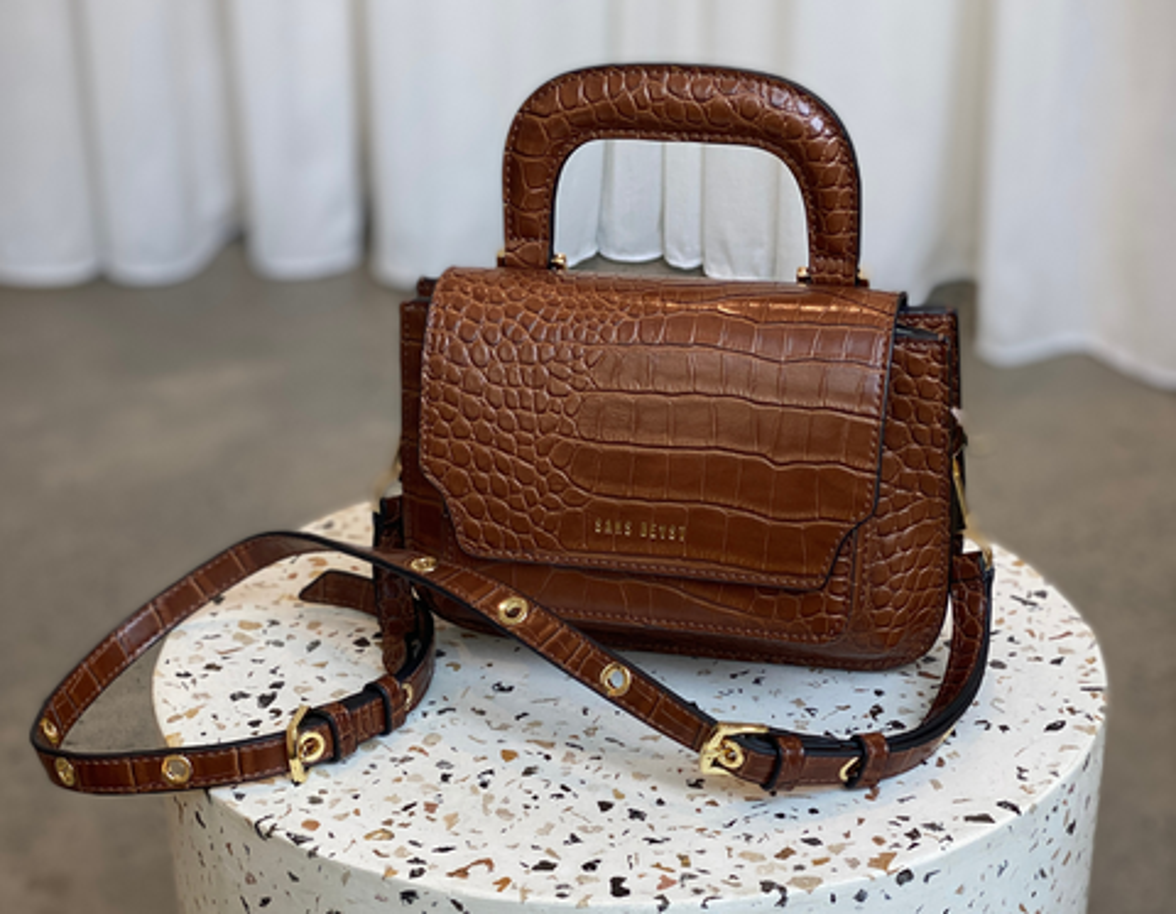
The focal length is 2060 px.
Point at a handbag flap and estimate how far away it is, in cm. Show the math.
Location: (657, 422)
Edge pixels: (422, 407), (878, 432)
Size in pixels = sqrt((878 - 422)^2 + (432 - 407)^2) = 457 px
Physical size: about 16.9 cm
Depth = focal length * physical size / size in pixels = 2060 * 16.9 / 457 = 76.2 cm
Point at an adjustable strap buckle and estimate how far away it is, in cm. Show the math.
Location: (302, 748)
Edge pixels: (302, 706), (302, 782)
Size in pixels = 782 - 706 = 76 px
Physical size: about 2.7 cm
Depth = focal length * physical size / size in pixels = 2060 * 2.7 / 76 = 73.2 cm
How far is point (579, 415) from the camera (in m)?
0.767
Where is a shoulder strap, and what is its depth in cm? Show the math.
Location: (415, 672)
Edge pixels: (62, 687), (973, 687)
Size in pixels = 973 - 62 = 911 px
Physical size: about 32.9 cm
Depth = focal length * physical size / size in pixels = 2060 * 32.9 / 911 = 74.4 cm
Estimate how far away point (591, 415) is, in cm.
76.6
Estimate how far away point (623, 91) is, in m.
0.791
